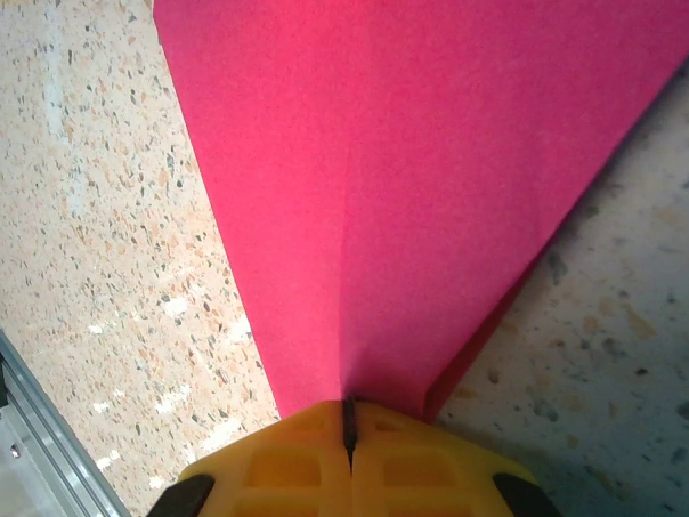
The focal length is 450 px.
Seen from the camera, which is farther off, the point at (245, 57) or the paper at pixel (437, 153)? the point at (245, 57)
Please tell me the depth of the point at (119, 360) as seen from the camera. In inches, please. 6.5 in
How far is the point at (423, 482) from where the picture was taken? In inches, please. 2.8 in
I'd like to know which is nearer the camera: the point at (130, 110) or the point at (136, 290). the point at (130, 110)
